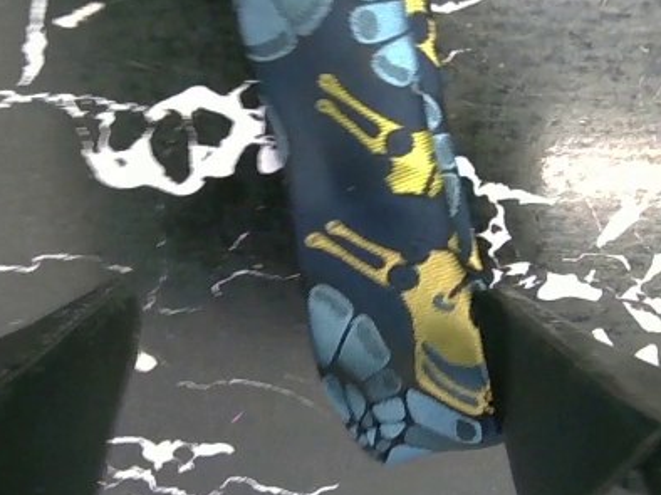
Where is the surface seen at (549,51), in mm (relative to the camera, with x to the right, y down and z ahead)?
(46, -41, 136)

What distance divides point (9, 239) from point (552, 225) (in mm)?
135

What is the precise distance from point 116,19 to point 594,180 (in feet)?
0.369

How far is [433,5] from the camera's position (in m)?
0.134

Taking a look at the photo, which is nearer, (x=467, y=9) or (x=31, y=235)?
(x=467, y=9)

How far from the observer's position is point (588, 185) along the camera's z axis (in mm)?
148

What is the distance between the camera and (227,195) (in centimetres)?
15.6

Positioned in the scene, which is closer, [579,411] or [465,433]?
[579,411]

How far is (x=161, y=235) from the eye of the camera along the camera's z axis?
16.2cm

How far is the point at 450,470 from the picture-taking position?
185 millimetres

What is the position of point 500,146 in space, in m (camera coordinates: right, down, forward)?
(0.038, -0.023, 0.146)

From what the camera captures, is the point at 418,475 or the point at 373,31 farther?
the point at 418,475

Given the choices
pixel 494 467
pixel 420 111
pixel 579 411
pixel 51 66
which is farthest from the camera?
pixel 494 467

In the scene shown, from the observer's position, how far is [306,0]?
4.55 inches

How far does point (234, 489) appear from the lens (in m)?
0.195

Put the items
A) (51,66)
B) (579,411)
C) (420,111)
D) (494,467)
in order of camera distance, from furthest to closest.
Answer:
(494,467)
(51,66)
(420,111)
(579,411)

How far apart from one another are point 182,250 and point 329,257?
46 mm

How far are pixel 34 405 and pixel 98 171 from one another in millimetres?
74

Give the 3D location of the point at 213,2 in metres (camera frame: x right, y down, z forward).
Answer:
(-0.025, -0.053, 0.138)

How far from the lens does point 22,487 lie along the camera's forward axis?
94 millimetres

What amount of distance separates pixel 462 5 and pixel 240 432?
0.126m

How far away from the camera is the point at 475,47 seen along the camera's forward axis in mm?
137

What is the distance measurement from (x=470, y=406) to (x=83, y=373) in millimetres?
76
